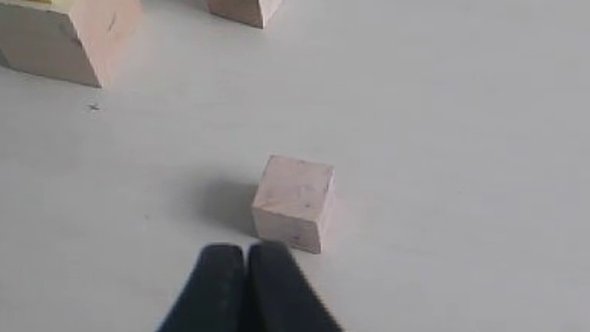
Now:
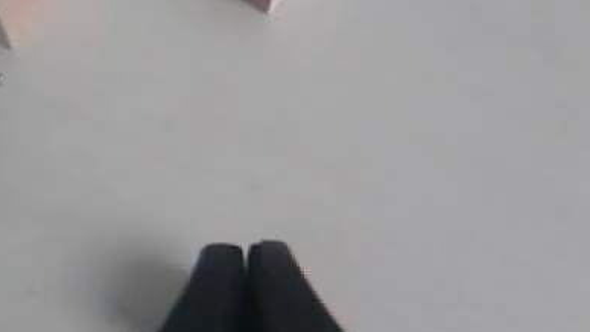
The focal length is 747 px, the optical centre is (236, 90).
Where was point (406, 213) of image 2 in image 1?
[381, 121]
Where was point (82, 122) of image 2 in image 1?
[154, 119]
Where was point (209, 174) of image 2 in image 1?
[244, 129]
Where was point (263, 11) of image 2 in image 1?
[260, 28]
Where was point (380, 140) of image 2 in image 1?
[355, 83]
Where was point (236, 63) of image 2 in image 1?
[248, 62]
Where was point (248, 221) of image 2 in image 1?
[276, 150]
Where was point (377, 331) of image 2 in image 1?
[376, 192]
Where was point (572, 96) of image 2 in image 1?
[480, 27]
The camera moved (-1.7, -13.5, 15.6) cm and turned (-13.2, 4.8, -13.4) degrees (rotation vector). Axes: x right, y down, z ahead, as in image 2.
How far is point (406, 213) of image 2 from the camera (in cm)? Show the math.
Match in image 1: (381, 121)
Lens distortion: small
With the camera's turn undone = (381, 121) rotated by (13.2, -4.8, 13.4) degrees = (328, -25)
Disparity in y = -25 − 213 = -238 px
Pixels from centre = -25 − 90 = -115 px
Depth = (focal length × move down − pixels from centre × move ahead) ÷ disparity = (747 × (-13.5) − (-115) × 15.6) ÷ (-238) = (-10084.5 − (-1794)) ÷ (-238) = -8290.5 ÷ (-238) = 34.8 cm
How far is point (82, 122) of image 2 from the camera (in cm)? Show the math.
Match in image 1: (154, 119)
Lens distortion: small
With the camera's turn undone = (154, 119) rotated by (13.2, -4.8, 13.4) degrees = (104, -82)
Disparity in y = -82 − 122 = -204 px
Pixels from centre = -82 − 90 = -172 px
Depth = (focal length × move down − pixels from centre × move ahead) ÷ disparity = (747 × (-13.5) − (-172) × 15.6) ÷ (-204) = (-10084.5 − (-2683.2)) ÷ (-204) = -7401.3 ÷ (-204) = 36.3 cm
